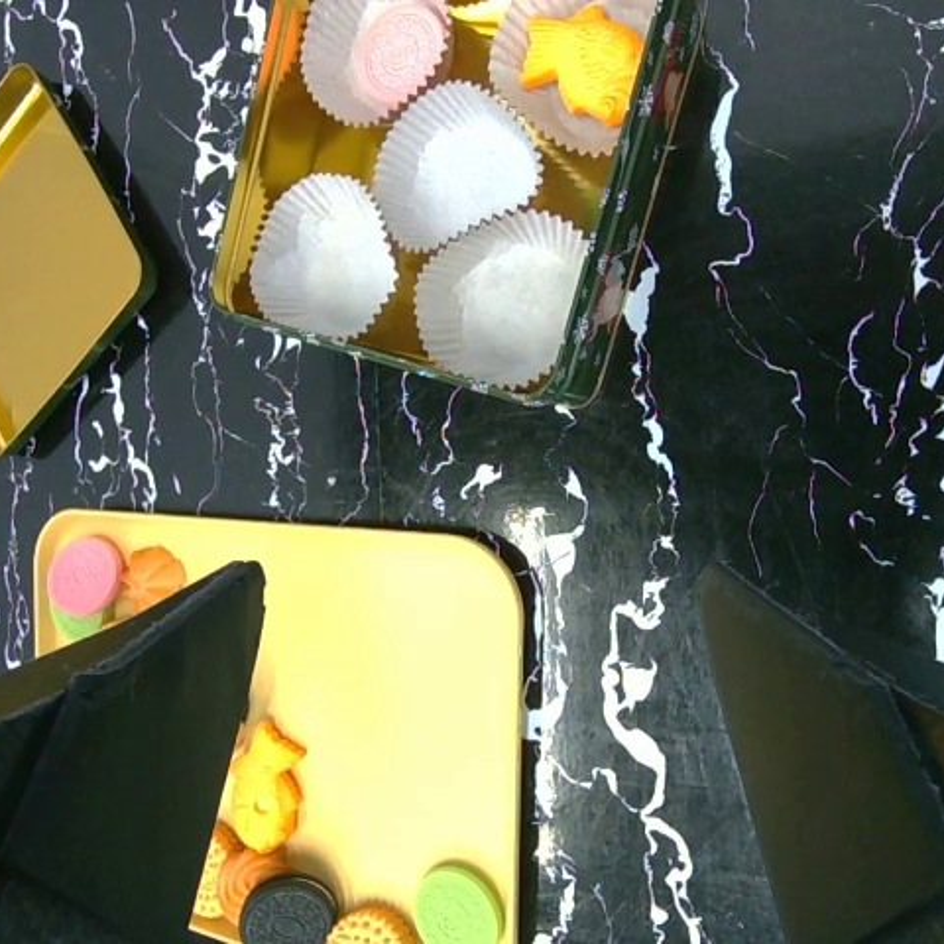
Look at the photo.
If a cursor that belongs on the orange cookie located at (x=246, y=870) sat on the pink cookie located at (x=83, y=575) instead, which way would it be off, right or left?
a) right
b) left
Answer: b)
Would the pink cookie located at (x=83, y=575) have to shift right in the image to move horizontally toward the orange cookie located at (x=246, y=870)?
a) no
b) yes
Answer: b)
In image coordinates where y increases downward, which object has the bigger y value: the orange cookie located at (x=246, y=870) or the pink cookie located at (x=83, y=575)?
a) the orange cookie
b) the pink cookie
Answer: a)
